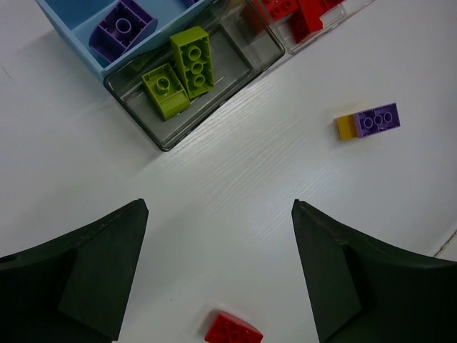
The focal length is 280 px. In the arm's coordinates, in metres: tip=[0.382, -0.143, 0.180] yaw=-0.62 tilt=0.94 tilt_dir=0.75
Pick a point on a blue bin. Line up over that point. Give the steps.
Blue bin: pixel (73, 18)
Going straight down, the gripper lands at: (183, 194)
Gap right in the image ≈ -0.108 m
Gap up in the image ≈ 0.171 m
Image right, in the arm's axes = (cos(yaw), sin(yaw)) = (cos(-0.62), sin(-0.62)) = (0.814, -0.581)
Image up, in the arm's axes = (-sin(yaw), cos(yaw)) = (0.581, 0.814)
Move = gap right × image right + gap up × image up = -0.108 × (0.814, -0.581) + 0.171 × (0.581, 0.814) = (0.011, 0.202) m
New position = tip + move = (0.382, -0.143) + (0.011, 0.202) = (0.393, 0.059) m
Distance to move = √(0.011² + 0.202²) = 0.202 m
Lined up before moving (within 0.02 m)? 0.202 ≥ 0.02, so no
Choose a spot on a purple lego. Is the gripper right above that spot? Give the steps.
Purple lego: pixel (375, 121)
Going straight down, the gripper lands at: (183, 194)
Gap right in the image ≈ 0.232 m
Gap up in the image ≈ 0.088 m
Image right, in the arm's axes = (cos(yaw), sin(yaw)) = (cos(-0.62), sin(-0.62)) = (0.814, -0.581)
Image up, in the arm's axes = (-sin(yaw), cos(yaw)) = (0.581, 0.814)
Move = gap right × image right + gap up × image up = 0.232 × (0.814, -0.581) + 0.088 × (0.581, 0.814) = (0.240, -0.063) m
New position = tip + move = (0.382, -0.143) + (0.240, -0.063) = (0.622, -0.206) m
Distance to move = √(0.240² + (-0.063)²) = 0.248 m
Lined up (within 0.02 m)? 0.248 ≥ 0.02, so no
